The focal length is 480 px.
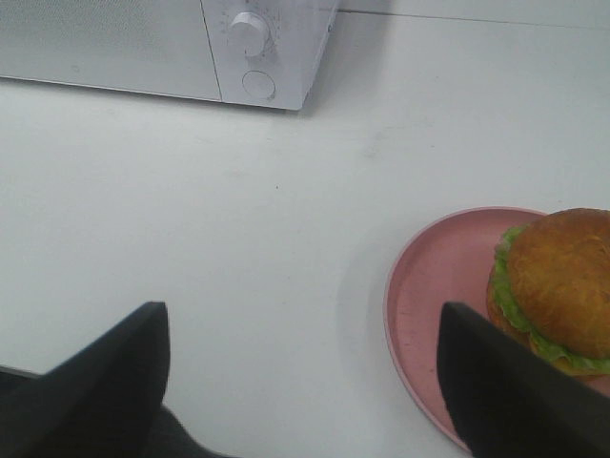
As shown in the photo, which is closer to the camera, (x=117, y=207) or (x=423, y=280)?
(x=423, y=280)

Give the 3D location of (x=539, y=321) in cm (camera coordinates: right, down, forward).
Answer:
(14.6, 6.9, 29.9)

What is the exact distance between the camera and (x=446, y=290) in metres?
0.388

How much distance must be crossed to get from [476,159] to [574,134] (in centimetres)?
11.4

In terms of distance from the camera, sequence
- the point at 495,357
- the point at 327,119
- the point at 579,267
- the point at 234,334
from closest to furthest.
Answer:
the point at 495,357 → the point at 579,267 → the point at 234,334 → the point at 327,119

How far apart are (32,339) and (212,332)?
0.141m

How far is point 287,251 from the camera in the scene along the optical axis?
1.381ft

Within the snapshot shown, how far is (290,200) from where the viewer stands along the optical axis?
45.9 cm

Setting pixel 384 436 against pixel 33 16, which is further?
pixel 33 16

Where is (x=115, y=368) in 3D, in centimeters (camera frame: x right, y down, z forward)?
(-3.4, 2.9, 8.7)

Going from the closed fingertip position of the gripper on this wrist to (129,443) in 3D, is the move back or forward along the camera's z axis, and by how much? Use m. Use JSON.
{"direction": "back", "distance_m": 0.026}

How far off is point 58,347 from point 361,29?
1.709 feet

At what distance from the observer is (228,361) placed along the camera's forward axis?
359 mm

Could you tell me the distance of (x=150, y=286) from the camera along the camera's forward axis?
40.3cm

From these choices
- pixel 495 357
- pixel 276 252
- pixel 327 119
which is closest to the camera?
pixel 495 357

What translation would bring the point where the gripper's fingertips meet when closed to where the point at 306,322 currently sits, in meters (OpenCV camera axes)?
(0.001, 0.057, 0.256)

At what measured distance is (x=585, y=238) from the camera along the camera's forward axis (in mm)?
293

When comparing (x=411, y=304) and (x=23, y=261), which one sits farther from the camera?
(x=23, y=261)

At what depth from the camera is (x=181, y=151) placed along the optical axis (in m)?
0.509

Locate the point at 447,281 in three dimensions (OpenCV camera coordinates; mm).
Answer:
(117, 59, 393)

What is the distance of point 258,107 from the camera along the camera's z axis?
1.814ft

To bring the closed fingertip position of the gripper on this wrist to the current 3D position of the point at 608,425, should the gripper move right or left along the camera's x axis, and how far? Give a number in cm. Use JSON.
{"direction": "right", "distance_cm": 4.5}

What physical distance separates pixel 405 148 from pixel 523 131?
0.129 metres

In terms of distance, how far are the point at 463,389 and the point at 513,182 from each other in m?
0.399

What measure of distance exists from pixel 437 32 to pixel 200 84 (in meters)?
0.326

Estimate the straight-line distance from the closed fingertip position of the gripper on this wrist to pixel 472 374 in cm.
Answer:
4.0

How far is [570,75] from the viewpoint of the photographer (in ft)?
1.867
